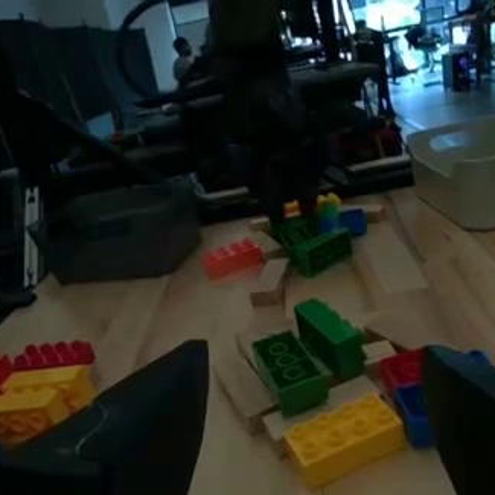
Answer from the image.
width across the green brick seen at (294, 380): 34 millimetres
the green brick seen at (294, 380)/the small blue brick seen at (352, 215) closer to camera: the green brick
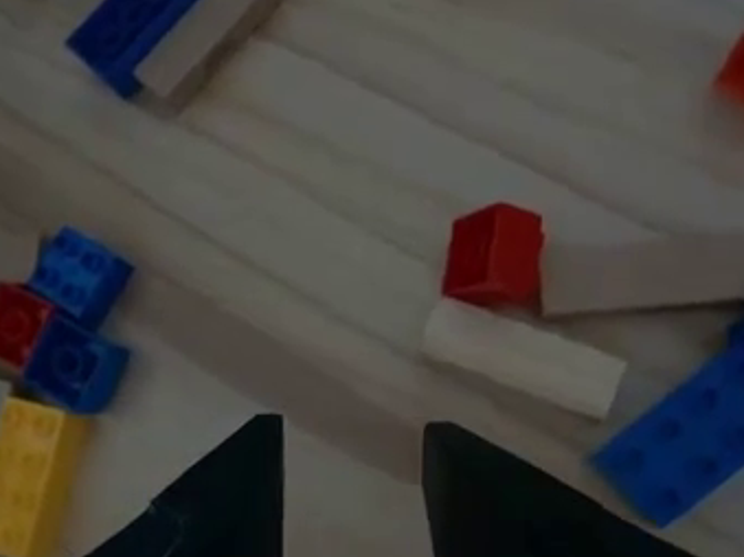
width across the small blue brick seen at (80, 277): 40 millimetres
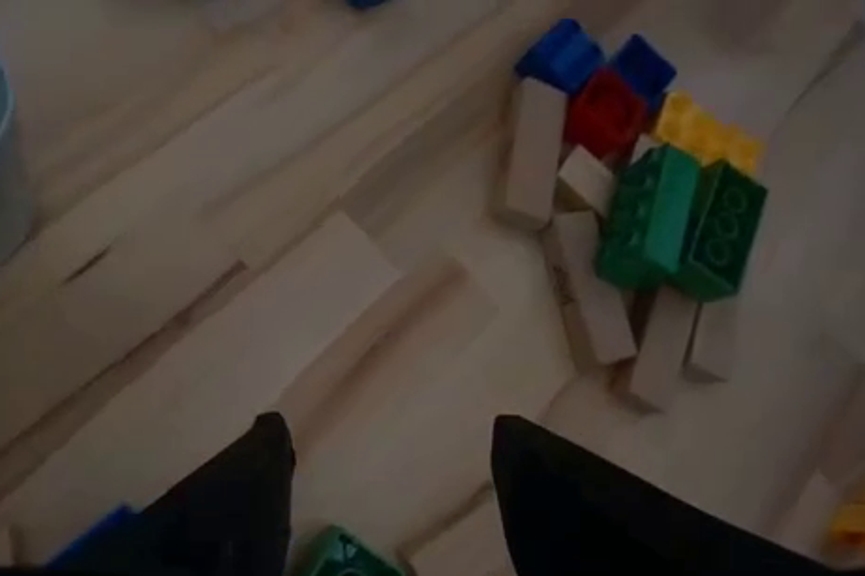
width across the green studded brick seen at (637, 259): 33 millimetres
